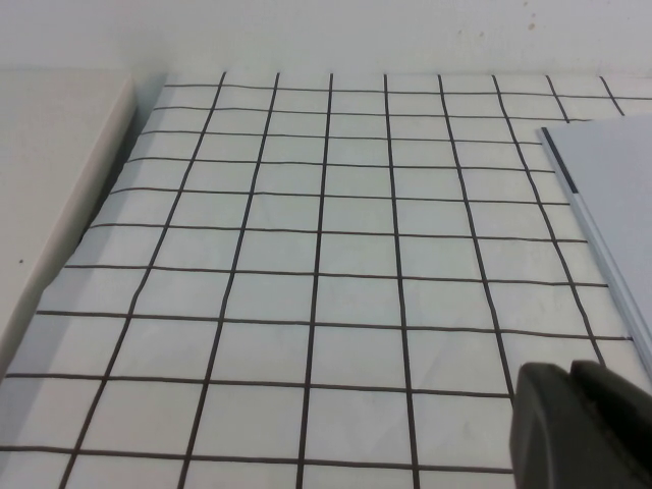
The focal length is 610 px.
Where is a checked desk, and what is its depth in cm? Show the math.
Pixel: (307, 256)
Opposite edges: (54, 280), (604, 280)
Apparent size = 604 - 54 = 550 px
Actual size ~ 32.4 cm
Distance from the camera = focal length * actual size / apparent size = 610 * 32.4 / 550 = 35.9 cm
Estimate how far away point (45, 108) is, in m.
0.53
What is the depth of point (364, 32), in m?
0.56
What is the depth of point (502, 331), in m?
0.33
